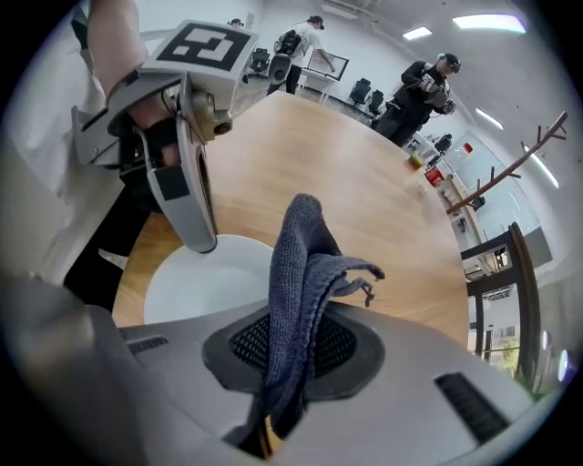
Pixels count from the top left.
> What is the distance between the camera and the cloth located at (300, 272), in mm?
About 83 mm.
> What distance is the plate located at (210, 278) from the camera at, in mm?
About 112 mm.
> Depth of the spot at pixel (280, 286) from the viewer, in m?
About 0.080 m.
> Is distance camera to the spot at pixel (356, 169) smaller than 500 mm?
Yep.
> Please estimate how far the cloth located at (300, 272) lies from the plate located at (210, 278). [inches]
About 3.4 in.
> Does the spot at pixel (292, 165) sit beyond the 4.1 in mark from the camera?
Yep.
